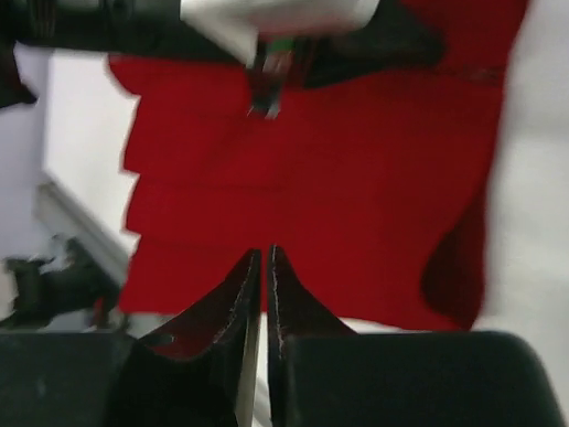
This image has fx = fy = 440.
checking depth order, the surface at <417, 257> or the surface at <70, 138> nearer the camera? surface at <417, 257>
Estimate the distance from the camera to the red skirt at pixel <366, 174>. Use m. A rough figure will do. 0.28
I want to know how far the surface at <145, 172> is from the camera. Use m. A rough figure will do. 0.49
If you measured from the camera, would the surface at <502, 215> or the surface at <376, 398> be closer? surface at <376, 398>
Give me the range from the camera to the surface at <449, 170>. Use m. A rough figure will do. 0.25
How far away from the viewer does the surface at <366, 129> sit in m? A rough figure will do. 0.28
